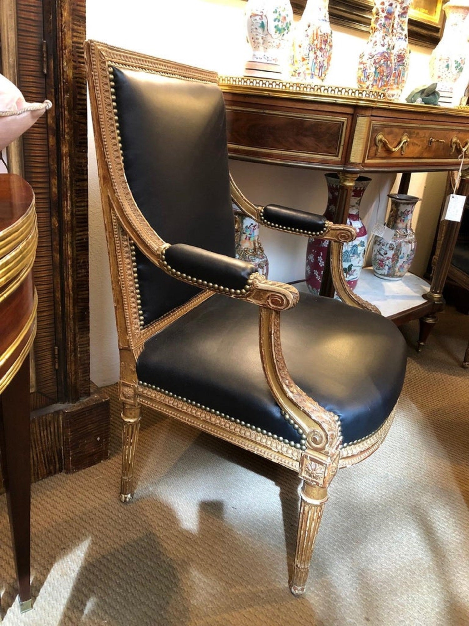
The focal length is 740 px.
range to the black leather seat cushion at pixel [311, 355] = 1.45m
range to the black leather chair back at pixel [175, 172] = 1.49m
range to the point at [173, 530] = 1.63m
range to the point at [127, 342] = 1.49m
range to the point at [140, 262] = 1.46m
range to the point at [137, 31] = 1.82m
